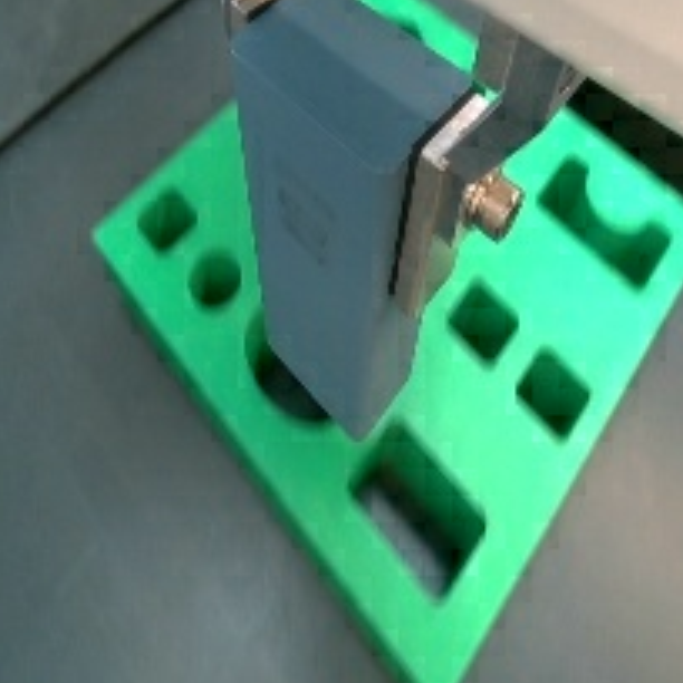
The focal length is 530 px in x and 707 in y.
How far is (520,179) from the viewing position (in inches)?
11.27

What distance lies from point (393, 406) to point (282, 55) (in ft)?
0.467

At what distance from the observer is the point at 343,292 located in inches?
5.60

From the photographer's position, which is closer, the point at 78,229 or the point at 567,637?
the point at 567,637

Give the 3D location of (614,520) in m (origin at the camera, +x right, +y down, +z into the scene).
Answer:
(0.137, 0.067, 0.274)

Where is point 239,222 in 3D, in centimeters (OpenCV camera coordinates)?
(-5.3, -4.7, 26.9)

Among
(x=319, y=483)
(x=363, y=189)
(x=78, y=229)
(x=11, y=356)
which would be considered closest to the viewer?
(x=363, y=189)

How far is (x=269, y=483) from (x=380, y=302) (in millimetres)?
110

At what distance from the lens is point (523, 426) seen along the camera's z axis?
0.237m

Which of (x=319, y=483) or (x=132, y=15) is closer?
(x=319, y=483)

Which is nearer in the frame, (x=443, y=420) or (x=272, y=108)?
(x=272, y=108)

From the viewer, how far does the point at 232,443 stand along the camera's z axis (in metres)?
0.250

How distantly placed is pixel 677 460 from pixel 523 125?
0.806 feet

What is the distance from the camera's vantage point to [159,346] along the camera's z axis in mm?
282

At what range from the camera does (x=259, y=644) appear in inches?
9.69

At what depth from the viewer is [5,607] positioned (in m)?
0.245

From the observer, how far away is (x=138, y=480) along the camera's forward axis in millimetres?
270

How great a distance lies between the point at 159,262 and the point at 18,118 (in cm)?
17.6

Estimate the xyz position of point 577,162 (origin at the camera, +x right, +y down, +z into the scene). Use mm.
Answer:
(130, -75, 295)

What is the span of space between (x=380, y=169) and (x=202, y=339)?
159 mm

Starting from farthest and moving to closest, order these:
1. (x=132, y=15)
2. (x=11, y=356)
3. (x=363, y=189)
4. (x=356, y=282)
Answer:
1. (x=132, y=15)
2. (x=11, y=356)
3. (x=356, y=282)
4. (x=363, y=189)

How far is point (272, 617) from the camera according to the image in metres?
0.250

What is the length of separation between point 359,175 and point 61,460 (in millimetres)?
233
